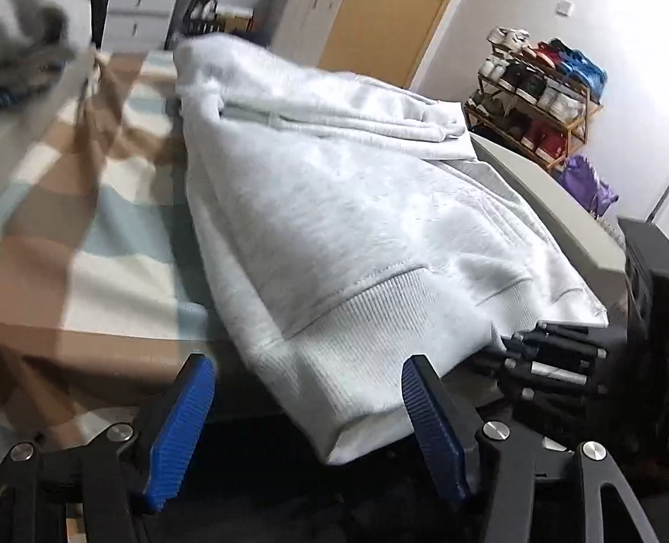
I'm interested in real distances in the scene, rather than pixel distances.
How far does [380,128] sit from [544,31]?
182.2 cm

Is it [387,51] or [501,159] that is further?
[387,51]

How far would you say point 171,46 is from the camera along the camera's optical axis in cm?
114.8

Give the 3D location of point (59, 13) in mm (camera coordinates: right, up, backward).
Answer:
(-166, 162, -131)

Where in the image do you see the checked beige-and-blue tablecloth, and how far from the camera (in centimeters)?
(72, 222), 16.6 centimeters

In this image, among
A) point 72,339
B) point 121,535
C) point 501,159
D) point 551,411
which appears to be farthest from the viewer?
point 501,159

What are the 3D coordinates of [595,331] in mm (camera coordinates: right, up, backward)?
(174, -39, -193)

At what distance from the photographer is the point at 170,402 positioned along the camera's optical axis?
8.3 centimetres

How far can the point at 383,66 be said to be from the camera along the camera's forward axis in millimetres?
2129

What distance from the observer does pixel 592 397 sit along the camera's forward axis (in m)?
0.16

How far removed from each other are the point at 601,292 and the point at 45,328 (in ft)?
2.05

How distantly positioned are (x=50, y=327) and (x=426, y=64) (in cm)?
259.9

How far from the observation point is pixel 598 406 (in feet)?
0.50

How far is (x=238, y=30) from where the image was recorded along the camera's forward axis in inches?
52.25

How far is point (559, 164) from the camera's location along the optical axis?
1.26 meters

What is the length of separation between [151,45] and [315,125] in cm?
143.2

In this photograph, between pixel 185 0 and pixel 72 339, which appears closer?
pixel 72 339

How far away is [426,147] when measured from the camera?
441mm
